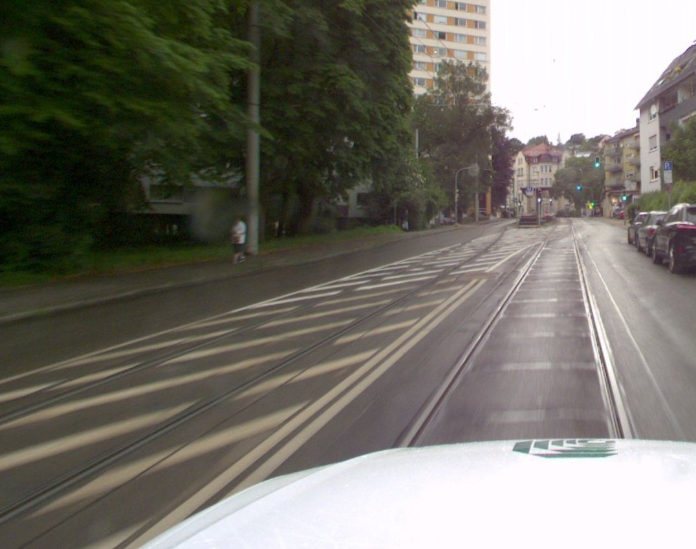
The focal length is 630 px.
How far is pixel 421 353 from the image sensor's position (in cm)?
722

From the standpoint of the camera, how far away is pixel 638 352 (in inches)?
249

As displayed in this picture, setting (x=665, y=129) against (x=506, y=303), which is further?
(x=665, y=129)

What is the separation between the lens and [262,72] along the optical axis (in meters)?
29.6

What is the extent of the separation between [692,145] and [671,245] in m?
27.5

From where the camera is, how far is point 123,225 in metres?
44.3

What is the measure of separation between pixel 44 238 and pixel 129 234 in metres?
26.0

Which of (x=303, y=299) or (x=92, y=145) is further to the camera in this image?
(x=92, y=145)

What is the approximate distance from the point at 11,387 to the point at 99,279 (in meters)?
11.0

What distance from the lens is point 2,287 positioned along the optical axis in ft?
54.5

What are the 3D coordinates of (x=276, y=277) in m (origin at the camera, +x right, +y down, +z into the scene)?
(-1.57, 0.03, 17.66)

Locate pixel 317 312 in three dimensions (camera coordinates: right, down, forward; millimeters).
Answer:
(-357, 591, 10935)

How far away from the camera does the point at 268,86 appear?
26123mm

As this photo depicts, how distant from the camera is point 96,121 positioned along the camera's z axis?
14891mm

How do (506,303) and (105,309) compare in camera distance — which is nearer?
(506,303)

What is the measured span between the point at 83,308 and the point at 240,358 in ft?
23.4

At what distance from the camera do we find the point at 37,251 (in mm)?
18397

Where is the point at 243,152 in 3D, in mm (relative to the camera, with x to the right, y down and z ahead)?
(-4288, -5513, 31023)

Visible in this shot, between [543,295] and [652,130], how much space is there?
1886 inches

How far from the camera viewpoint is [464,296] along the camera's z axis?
1142cm

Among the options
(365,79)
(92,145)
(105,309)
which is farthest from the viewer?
(365,79)

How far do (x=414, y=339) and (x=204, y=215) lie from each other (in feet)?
158

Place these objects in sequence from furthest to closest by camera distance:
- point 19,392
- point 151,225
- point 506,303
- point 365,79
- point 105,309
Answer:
point 151,225, point 365,79, point 105,309, point 506,303, point 19,392
